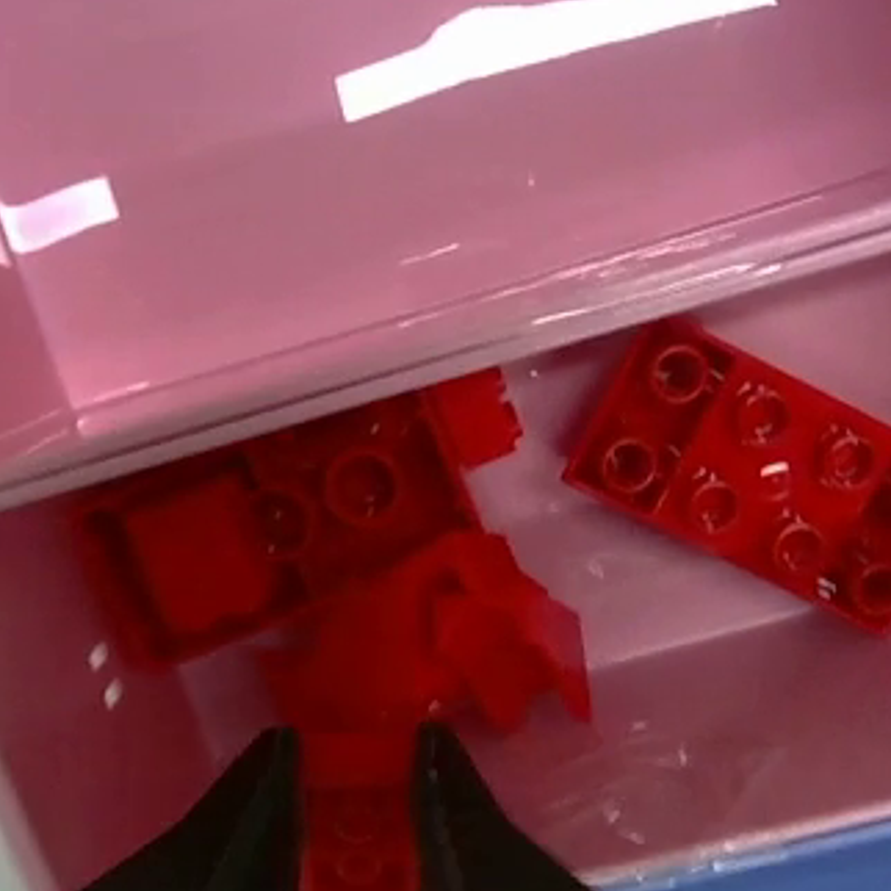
From the viewpoint of someone looking out from the camera, is the pink bin near [89, 211] on their left or right?
1. right 2. left
-> 2
Scanning the gripper right-to-left across the camera view, does it line up with the thin red lego near [709, 446] before or after crossing where it is now?
1. after 2. before
-> 2
